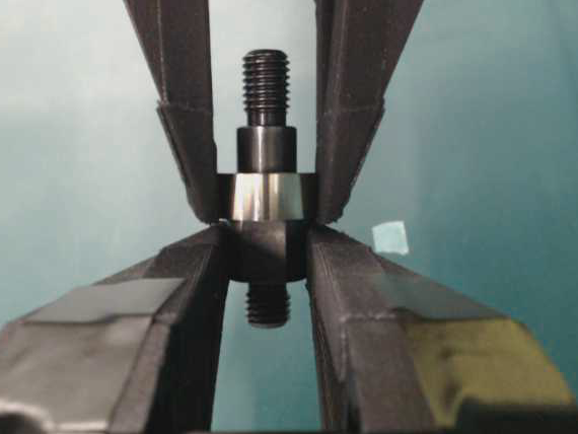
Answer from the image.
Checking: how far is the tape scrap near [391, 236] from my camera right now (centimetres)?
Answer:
Maybe 23.5 centimetres.
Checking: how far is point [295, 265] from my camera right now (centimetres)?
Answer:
Maybe 15.2 centimetres.
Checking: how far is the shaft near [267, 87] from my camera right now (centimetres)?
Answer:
Maybe 15.3 centimetres.
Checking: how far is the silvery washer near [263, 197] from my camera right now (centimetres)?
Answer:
Maybe 14.9 centimetres.
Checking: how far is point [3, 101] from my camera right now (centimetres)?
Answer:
Maybe 28.8 centimetres.
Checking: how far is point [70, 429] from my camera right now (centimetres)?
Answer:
Maybe 6.0 centimetres.
